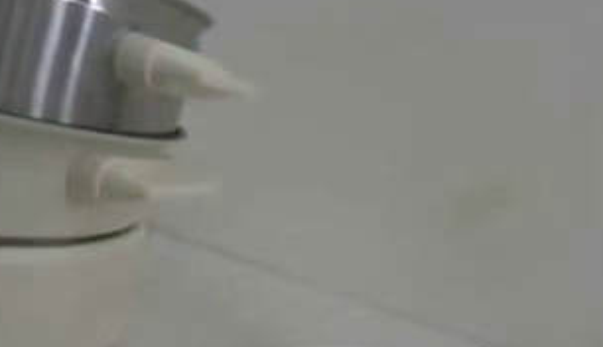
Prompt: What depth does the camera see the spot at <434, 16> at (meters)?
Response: Roughly 0.671m

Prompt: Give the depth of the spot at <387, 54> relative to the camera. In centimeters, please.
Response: Roughly 68.0cm

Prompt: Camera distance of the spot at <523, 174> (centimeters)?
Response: Roughly 66.8cm

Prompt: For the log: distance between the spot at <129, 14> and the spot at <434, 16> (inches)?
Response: Roughly 16.7in

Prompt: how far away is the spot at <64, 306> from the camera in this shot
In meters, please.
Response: Roughly 0.336m

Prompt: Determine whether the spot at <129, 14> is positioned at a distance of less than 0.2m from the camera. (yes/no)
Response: No

